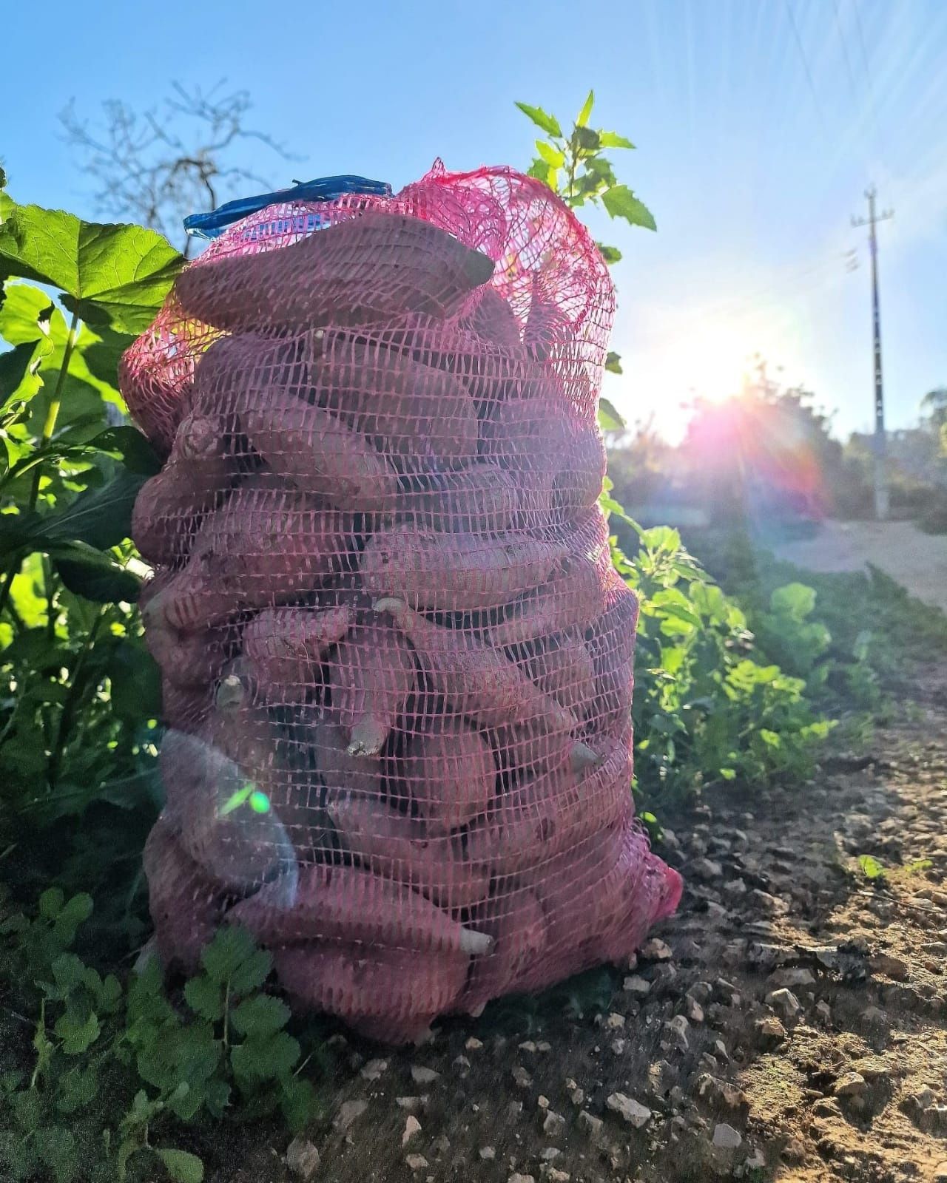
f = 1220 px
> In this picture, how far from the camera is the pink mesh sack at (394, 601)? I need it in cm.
75.8 centimeters
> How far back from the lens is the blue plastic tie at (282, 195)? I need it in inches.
33.2 inches
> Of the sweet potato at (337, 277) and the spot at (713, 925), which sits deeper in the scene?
the spot at (713, 925)
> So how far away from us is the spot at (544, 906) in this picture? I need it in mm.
817 millimeters
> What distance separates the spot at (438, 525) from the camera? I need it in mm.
792 millimeters
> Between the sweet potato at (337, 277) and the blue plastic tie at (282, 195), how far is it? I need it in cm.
10.3 centimeters
